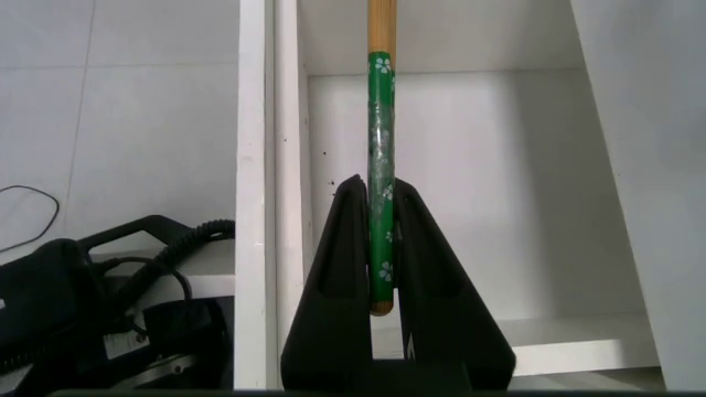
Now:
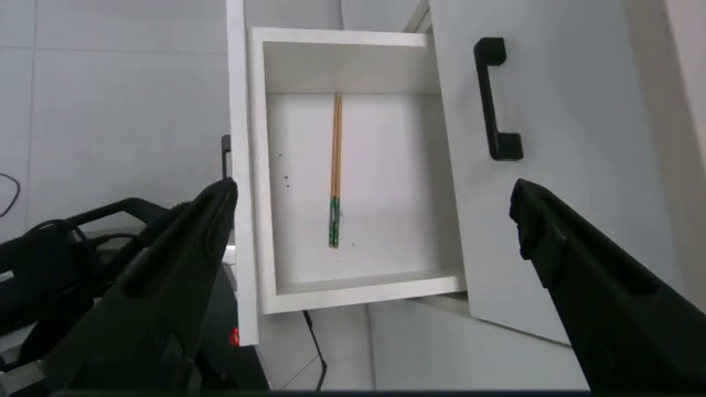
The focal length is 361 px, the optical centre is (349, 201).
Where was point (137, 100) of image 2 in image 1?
[178, 114]
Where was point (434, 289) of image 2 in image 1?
[579, 361]
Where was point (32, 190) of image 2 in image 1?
[70, 208]
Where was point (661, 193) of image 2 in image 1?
out of view
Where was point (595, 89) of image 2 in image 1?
out of view
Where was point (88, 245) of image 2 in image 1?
[94, 271]
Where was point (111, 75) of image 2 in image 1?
[155, 88]
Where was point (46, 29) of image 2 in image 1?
[98, 47]
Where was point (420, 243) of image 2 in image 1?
[526, 277]
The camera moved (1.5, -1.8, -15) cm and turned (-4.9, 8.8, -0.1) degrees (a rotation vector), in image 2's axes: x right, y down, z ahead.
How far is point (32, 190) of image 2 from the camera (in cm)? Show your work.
Same point in image 1: (70, 208)
Lens distortion: small
Without the rotation = (70, 208) rotated by (4.9, -8.8, 0.1) degrees = (-32, 175)
Parallax in x = -32 - 32 = -64 px
Pixels from centre = -32 - 349 = -381 px
Depth = (focal length × move right - pixels from centre × move ahead) / parallax = (361 × 1.5 - (-381) × (-15)) / (-64) = (541.5 - 5715) / (-64) = -5173.5 / (-64) = 80.8 cm
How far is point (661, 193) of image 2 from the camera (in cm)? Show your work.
Same point in image 1: out of view, so can't triangulate
Estimated depth ≈ 17.7 cm
